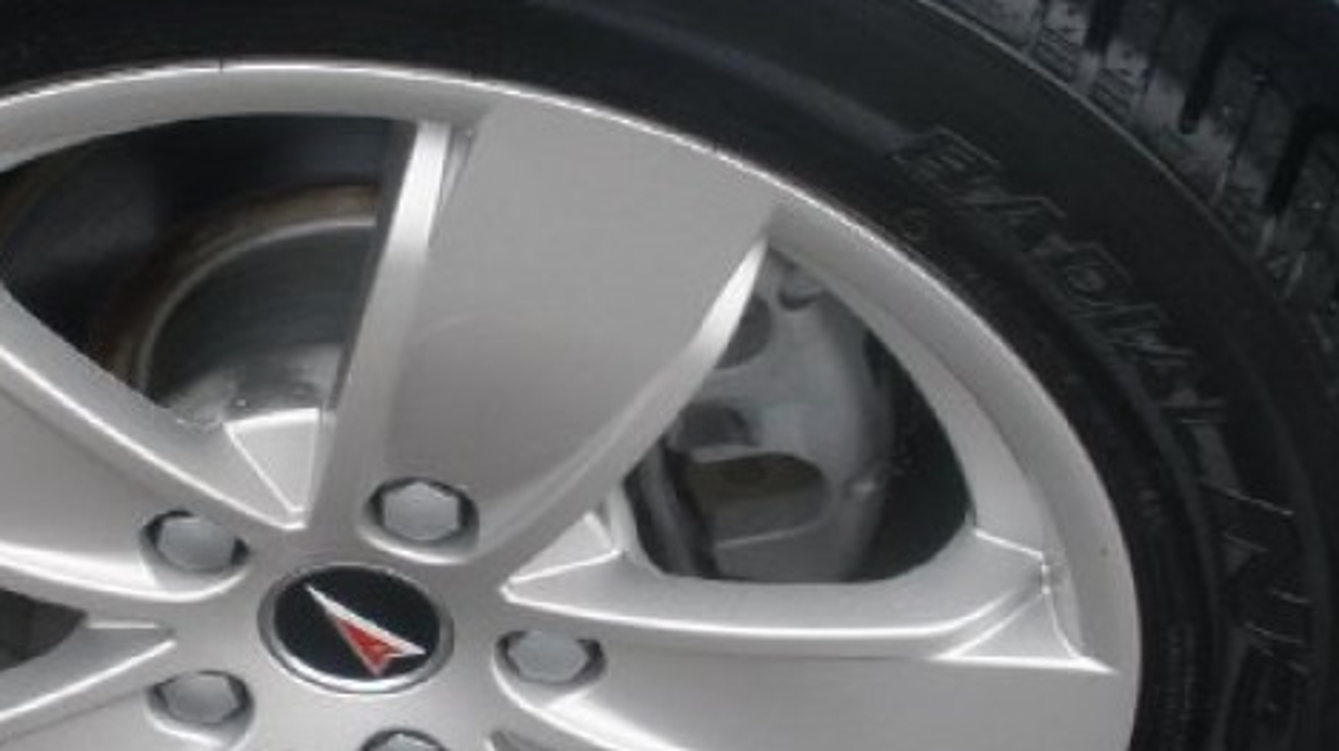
(1) Could you work out the distance between the center cap located at (355, 629) and the tire located at (386, 444) in m? Round it. Answer in JSON.
Solution: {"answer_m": 0.1}
(2) Could you work out the distance between point (1120, 743) and point (840, 709) in m? Round it. Answer in JSON.
Solution: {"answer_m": 0.1}
(3) Could you work out the distance between point (1331, 144) and the silver alloy wheel located at (346, 521) in m? Round it. Answer in JSON.
Solution: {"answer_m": 0.3}
(4) Please tell me the depth of the tire located at (386, 444) as seen from the camera. [m] Round it. Answer in JSON.
Solution: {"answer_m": 1.3}
(5) Can you tell how far point (1120, 743) is from the camera in m? Round it. Answer in JSON.
Solution: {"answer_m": 1.3}
